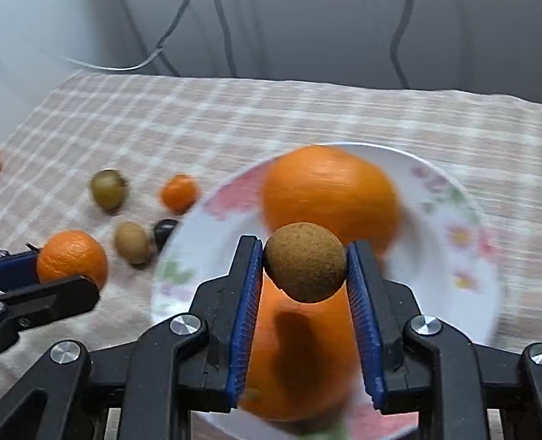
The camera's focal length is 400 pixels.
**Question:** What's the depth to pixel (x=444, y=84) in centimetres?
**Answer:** Somewhere near 43.9 centimetres.

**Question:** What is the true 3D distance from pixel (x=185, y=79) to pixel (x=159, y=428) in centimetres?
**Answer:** Somewhere around 40.6 centimetres.

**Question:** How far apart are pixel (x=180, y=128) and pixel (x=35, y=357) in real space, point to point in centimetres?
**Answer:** Looks like 23.9 centimetres.

